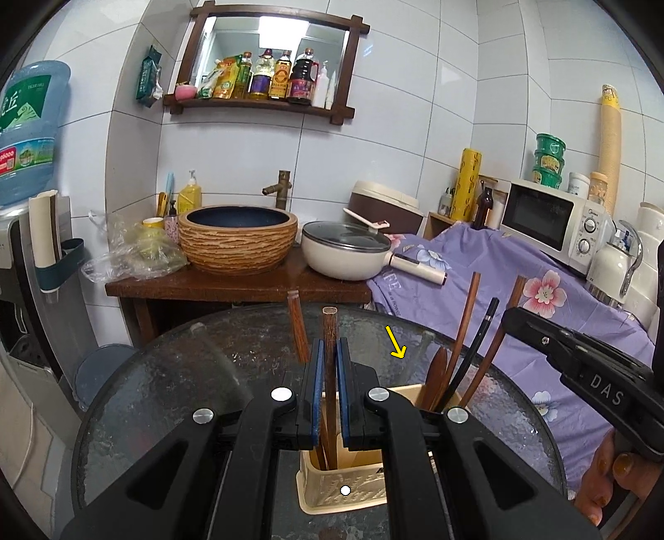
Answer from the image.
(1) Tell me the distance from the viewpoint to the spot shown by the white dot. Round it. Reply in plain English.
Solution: I'd estimate 15 centimetres.
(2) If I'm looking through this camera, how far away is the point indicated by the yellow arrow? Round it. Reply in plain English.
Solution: Depth: 49 centimetres.
